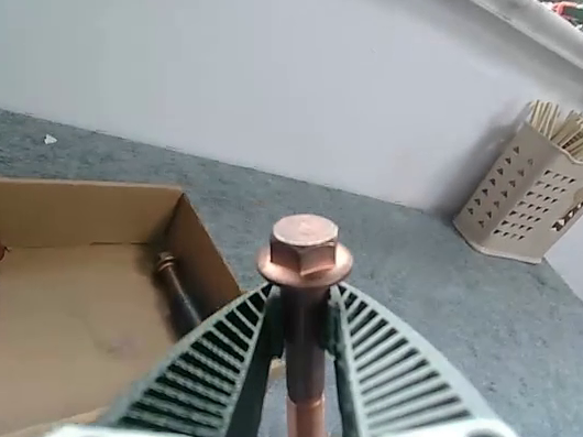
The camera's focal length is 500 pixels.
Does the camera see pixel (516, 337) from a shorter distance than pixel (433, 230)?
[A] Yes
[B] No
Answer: [A]
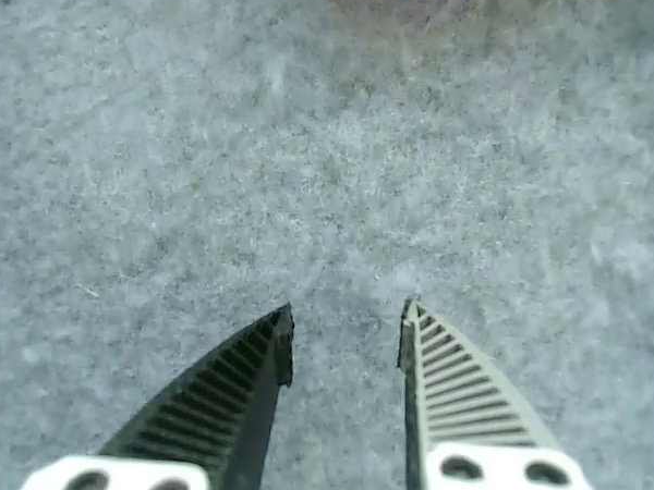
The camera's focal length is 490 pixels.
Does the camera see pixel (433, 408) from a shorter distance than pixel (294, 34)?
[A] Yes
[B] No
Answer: [A]
